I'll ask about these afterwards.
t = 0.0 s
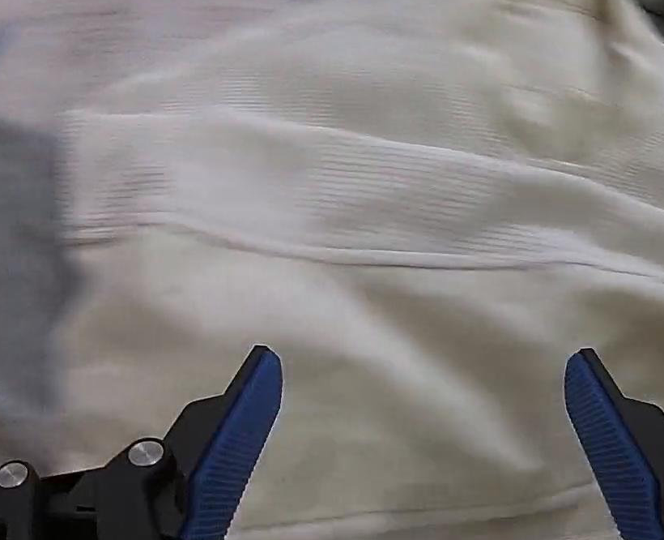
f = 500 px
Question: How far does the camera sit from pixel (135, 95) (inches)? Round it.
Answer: Looks like 10 inches.

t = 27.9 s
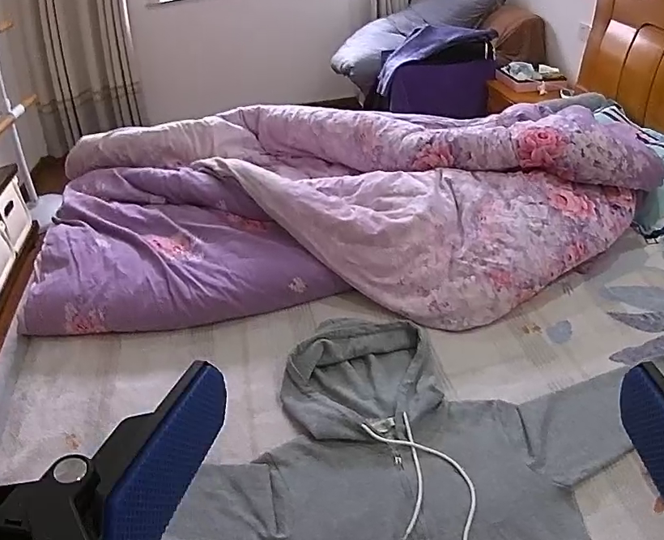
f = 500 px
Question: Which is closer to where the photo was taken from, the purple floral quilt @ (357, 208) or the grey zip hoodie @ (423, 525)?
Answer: The grey zip hoodie is the nearer one.

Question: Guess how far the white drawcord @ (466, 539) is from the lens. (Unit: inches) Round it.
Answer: 25 inches from the camera.

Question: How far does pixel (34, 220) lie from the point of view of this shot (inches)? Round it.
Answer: Roughly 87 inches from the viewpoint.

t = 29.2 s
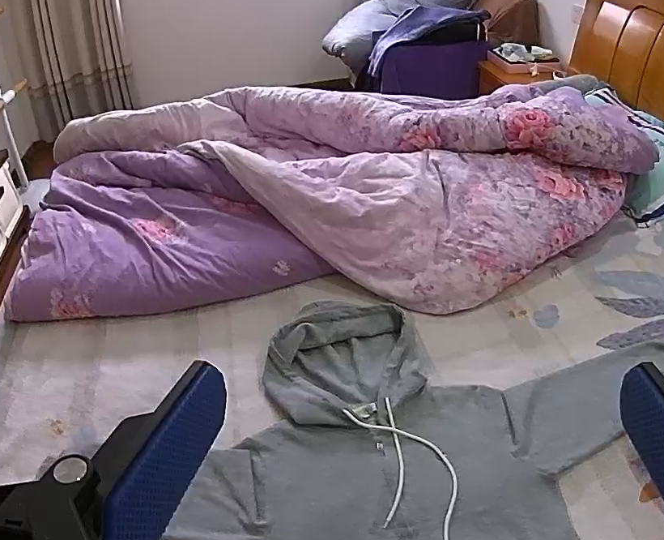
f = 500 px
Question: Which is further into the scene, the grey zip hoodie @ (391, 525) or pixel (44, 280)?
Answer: Pixel (44, 280) sits farther back.

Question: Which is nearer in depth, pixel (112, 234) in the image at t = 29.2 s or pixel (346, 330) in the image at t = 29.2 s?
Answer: Pixel (346, 330) in the image at t = 29.2 s, it seems.

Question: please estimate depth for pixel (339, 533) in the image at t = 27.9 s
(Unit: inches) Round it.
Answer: Somewhere near 26 inches.

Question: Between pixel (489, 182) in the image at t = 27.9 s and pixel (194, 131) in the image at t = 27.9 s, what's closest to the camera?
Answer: Closer: pixel (489, 182) in the image at t = 27.9 s

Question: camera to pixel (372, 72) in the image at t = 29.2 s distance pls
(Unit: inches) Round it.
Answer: It's 88 inches away.

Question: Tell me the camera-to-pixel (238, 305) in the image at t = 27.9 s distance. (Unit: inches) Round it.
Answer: About 40 inches from the camera.

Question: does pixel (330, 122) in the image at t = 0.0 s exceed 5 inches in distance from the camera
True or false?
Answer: True

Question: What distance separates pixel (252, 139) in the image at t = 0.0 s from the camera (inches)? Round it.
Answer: Looks like 10 inches.

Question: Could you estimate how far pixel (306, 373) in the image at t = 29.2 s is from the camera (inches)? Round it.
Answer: Around 34 inches.

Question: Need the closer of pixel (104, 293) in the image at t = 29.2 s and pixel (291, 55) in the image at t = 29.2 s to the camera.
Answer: Pixel (104, 293) in the image at t = 29.2 s is closest.

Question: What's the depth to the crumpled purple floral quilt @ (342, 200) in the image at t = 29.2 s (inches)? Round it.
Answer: Maybe 40 inches.

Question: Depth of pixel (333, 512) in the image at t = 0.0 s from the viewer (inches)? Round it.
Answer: 8 inches from the camera.

